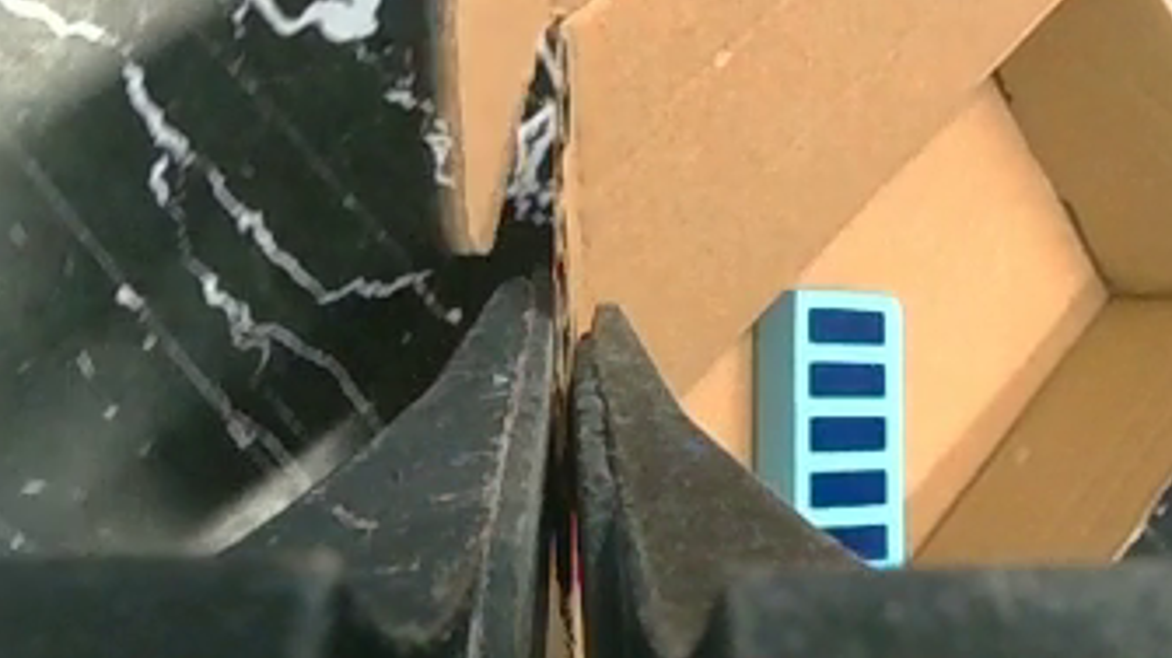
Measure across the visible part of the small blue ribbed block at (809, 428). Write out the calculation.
Actual size ≈ 3.0 cm
Edges: (757, 428), (900, 428)
Size in pixels = 900 − 757 = 143 px
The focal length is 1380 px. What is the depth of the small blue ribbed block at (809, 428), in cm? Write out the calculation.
Distance from the camera = focal length × actual size ÷ size in pixels = 1380 × 3.0 ÷ 143 = 29.0 cm
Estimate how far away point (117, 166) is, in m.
0.224
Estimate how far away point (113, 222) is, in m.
0.223
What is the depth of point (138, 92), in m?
0.228
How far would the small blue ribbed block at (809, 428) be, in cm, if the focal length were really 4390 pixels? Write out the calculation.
Distance from the camera = focal length × actual size ÷ size in pixels = 4390 × 3.0 ÷ 143 = 92.1 cm
